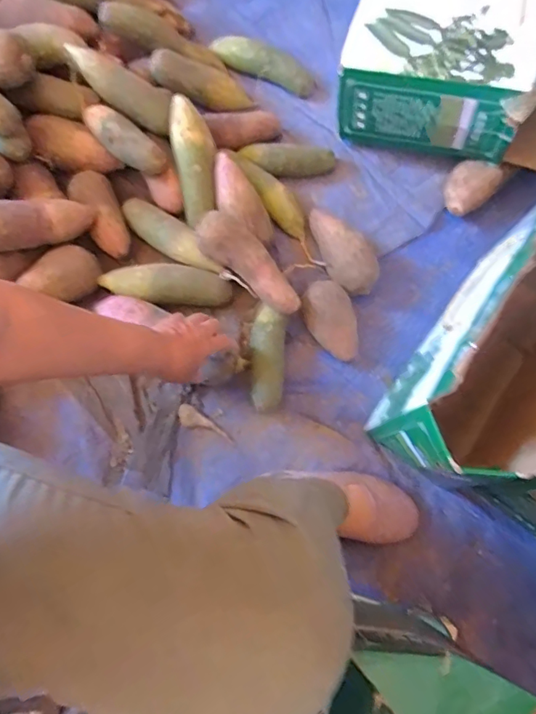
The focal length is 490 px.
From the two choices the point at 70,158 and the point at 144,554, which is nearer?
the point at 144,554

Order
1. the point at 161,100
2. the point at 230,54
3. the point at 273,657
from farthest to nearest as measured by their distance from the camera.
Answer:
1. the point at 230,54
2. the point at 161,100
3. the point at 273,657

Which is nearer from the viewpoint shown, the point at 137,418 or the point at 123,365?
the point at 123,365

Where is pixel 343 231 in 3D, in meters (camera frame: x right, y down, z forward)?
(0.115, -0.191, 0.749)

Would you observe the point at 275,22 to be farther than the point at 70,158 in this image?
Yes

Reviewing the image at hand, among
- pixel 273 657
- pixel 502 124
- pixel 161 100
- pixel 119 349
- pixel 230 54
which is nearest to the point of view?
pixel 273 657

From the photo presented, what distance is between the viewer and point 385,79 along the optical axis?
0.692m

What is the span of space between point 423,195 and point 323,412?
15.74 inches

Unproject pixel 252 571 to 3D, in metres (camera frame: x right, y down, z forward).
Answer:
(-0.008, 0.110, 0.251)

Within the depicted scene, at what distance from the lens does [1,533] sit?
11.21 inches

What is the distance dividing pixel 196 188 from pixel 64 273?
0.228 meters

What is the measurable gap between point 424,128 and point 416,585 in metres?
0.657

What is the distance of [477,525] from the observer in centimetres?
68.4

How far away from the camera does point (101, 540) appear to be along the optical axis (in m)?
0.265

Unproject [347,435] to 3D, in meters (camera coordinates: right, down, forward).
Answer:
(0.119, 0.117, 0.733)

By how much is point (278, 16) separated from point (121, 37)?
308mm

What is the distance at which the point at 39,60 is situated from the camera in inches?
29.31

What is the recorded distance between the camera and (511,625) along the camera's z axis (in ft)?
2.174

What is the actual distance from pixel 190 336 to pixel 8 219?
12.60 inches

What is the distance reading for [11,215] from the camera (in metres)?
0.663

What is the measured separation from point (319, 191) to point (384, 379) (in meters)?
0.327

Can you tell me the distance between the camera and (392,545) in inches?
26.33

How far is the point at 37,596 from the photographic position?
0.256 meters
